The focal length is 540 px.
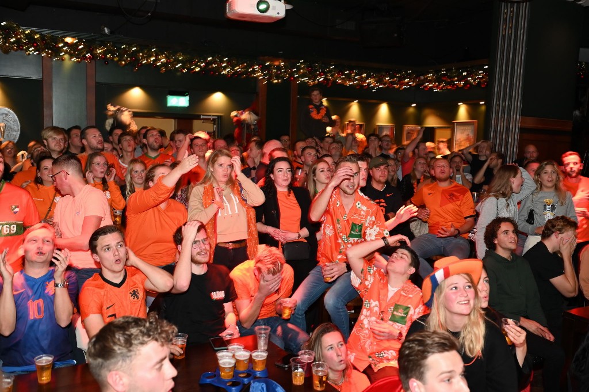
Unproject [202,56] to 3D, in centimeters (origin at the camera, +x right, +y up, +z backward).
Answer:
(-177, 269, -1046)

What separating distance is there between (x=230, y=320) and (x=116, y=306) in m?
0.80

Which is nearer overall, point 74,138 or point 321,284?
point 321,284

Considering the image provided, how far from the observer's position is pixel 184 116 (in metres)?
11.6

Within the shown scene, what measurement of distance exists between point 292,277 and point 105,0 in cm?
775

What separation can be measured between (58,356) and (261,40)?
9922 millimetres

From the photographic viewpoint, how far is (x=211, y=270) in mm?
3695

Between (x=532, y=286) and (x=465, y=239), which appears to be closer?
(x=532, y=286)

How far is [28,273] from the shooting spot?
10.9ft

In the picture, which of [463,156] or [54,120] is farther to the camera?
[54,120]

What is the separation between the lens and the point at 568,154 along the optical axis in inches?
248

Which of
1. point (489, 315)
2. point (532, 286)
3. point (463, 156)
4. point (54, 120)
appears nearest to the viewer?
point (489, 315)

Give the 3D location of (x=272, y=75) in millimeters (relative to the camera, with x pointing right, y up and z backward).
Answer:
(-467, 2548, -11414)

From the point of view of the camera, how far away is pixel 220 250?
445 centimetres

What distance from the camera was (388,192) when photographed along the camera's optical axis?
5945mm

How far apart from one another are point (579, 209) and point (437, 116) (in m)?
8.20

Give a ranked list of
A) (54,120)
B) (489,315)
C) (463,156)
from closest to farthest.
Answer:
(489,315) → (463,156) → (54,120)

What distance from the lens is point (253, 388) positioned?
2525mm

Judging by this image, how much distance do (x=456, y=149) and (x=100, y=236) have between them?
37.1ft

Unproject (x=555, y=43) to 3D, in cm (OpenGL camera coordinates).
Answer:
(443, 259, -918)

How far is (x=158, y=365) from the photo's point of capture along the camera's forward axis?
2020mm

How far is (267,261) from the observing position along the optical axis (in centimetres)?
381

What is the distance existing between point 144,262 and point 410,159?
6.10 meters
